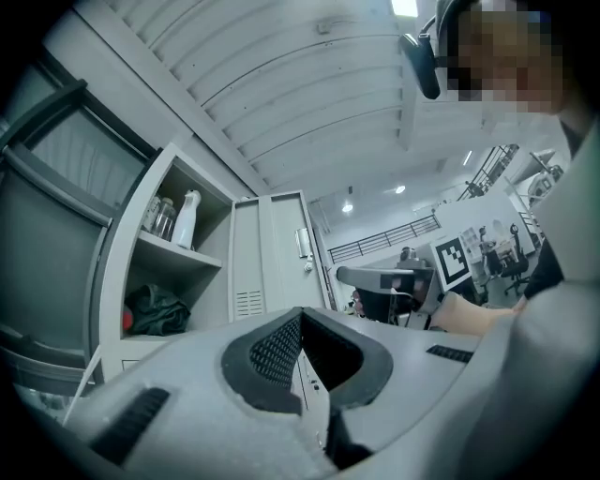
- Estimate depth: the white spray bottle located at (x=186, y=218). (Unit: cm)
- 33.2cm.
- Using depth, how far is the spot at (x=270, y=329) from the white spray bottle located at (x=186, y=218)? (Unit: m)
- 0.411m.
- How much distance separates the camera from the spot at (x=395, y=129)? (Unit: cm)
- 121.0cm.
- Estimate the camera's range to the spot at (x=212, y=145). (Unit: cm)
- 97.3cm.
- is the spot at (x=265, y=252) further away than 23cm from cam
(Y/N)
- Y.
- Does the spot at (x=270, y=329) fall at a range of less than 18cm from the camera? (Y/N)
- Y.
